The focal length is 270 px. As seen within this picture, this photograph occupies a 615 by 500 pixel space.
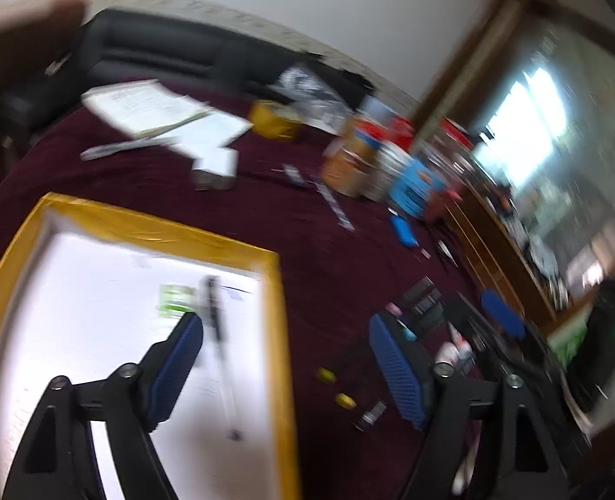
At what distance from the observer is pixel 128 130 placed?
0.298 meters

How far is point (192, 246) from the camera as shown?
226 mm

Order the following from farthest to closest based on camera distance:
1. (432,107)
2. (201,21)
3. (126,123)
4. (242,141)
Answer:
(432,107)
(201,21)
(242,141)
(126,123)

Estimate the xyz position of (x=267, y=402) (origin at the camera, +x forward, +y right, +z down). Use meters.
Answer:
(0.185, -0.030, 0.120)

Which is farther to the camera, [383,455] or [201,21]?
[201,21]

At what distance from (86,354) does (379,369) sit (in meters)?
0.281

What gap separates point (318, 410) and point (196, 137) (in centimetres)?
40.2

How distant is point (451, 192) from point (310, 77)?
1.045 meters

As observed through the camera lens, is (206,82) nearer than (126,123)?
No

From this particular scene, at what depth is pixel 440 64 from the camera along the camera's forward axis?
55.19 inches

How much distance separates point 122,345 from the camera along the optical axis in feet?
0.511

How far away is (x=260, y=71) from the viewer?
112.7 centimetres

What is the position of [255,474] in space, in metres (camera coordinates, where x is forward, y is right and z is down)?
(0.143, -0.034, 0.166)

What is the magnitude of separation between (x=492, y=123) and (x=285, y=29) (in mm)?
1299

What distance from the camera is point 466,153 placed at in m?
0.458

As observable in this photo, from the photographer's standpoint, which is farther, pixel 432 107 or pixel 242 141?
pixel 432 107

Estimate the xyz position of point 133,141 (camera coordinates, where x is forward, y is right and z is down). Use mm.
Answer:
(291, -237, -151)

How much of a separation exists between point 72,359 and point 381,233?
18.29 inches

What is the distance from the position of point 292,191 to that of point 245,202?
9.6 centimetres

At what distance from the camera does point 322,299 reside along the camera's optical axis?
0.298 m

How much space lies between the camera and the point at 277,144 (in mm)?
495

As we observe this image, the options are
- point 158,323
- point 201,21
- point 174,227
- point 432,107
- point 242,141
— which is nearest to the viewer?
point 158,323

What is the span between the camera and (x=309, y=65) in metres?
1.227
